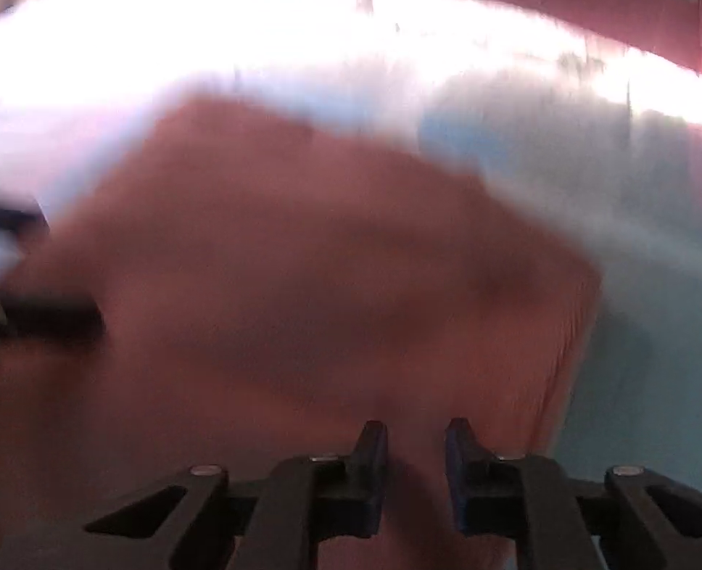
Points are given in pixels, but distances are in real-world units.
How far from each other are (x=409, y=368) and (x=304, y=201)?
0.083 meters

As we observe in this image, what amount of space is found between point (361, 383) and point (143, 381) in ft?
0.243

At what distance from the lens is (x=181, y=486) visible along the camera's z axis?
0.084 metres

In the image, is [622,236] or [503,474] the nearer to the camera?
[503,474]

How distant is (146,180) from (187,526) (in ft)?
0.628

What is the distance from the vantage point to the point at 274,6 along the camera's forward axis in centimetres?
50.5

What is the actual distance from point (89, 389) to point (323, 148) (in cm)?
13.9

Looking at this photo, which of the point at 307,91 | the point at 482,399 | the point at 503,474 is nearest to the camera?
the point at 503,474

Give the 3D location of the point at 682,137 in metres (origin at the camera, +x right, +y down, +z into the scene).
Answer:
(0.227, -0.108, 0.318)

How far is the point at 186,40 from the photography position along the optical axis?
469 mm

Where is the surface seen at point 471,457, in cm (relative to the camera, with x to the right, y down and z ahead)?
(2.3, 3.4, 10.0)

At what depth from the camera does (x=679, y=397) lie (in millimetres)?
181

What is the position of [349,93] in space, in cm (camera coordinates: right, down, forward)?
(-0.4, -13.9, 38.0)

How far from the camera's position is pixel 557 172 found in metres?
0.286

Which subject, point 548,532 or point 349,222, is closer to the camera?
point 548,532

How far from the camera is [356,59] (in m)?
0.420

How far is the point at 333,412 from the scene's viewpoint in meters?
0.157

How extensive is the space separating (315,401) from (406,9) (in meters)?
0.452

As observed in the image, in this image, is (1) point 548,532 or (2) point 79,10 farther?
(2) point 79,10

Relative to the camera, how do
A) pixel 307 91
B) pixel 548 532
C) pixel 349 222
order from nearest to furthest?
pixel 548 532
pixel 349 222
pixel 307 91

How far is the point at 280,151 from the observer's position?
0.777 feet

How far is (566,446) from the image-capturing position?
0.566ft

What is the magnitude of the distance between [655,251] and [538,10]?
1118 mm
